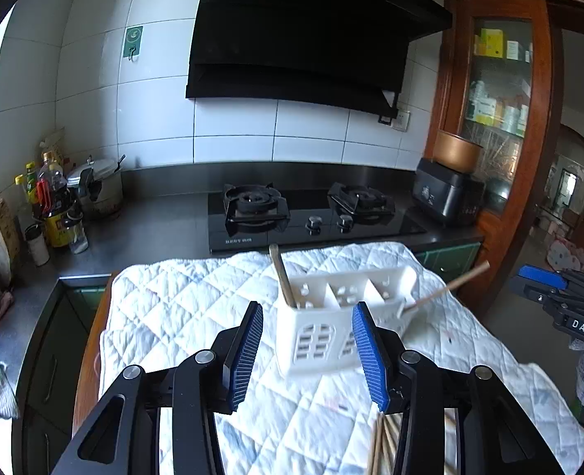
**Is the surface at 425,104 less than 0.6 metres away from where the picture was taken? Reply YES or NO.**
NO

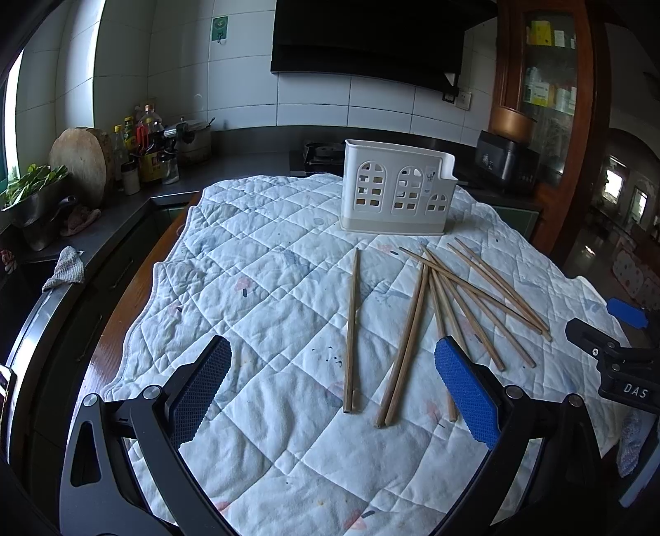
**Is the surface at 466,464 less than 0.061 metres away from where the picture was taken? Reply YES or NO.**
NO

